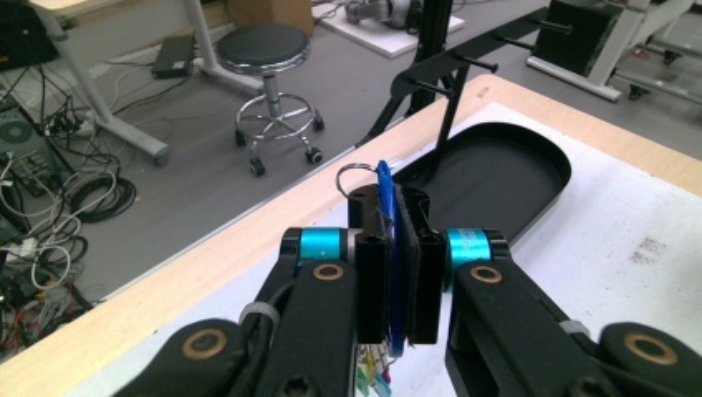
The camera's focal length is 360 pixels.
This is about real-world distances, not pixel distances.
[request] what is distance between the spot at pixel (661, 169) and the spot at pixel (673, 111)
[reply] around 1.62 metres
[request] Give me the depth of the spot at pixel (673, 111).
[reply] around 1.69 metres
[request] Which sits closer to the camera, the spot at pixel (411, 52) or the spot at pixel (207, 189), in this frame?
[reply] the spot at pixel (207, 189)
[request] please estimate depth for the spot at pixel (591, 60)
[reply] around 1.80 metres
